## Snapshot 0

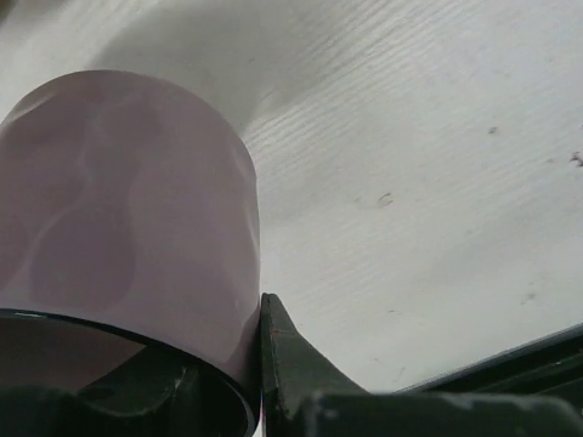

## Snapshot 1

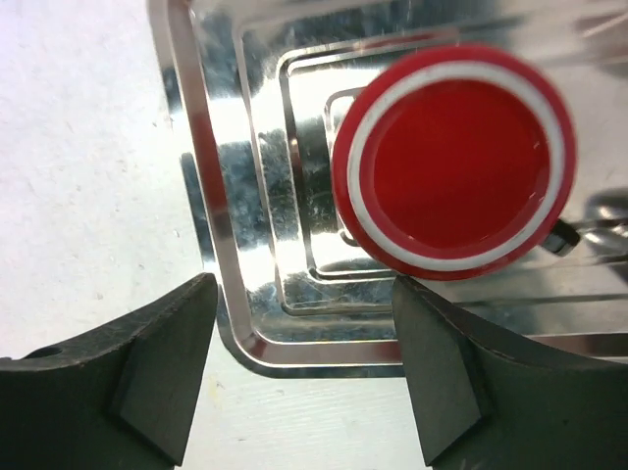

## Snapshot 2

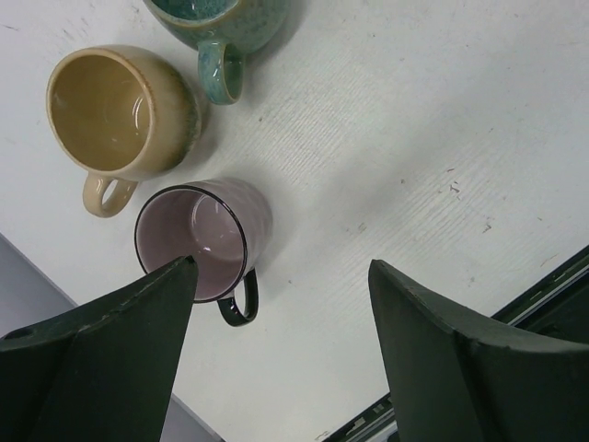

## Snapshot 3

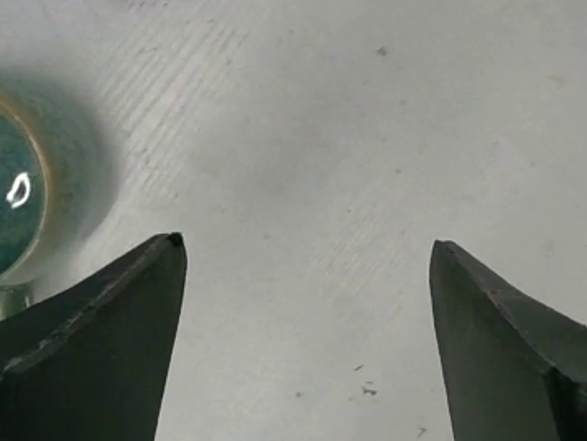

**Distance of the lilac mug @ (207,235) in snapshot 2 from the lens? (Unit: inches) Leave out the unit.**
13.6

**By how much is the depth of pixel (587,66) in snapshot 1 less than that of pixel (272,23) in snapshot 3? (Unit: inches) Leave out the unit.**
6.5

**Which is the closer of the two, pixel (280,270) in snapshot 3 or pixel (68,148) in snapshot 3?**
pixel (68,148) in snapshot 3

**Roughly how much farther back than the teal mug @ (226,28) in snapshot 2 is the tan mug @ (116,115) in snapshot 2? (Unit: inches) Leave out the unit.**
2.7

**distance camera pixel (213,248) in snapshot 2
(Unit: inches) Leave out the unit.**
13.6

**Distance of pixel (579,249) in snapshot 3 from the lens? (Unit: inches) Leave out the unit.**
15.4

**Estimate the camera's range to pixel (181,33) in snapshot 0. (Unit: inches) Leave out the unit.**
7.1

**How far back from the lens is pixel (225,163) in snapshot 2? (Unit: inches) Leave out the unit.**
13.0

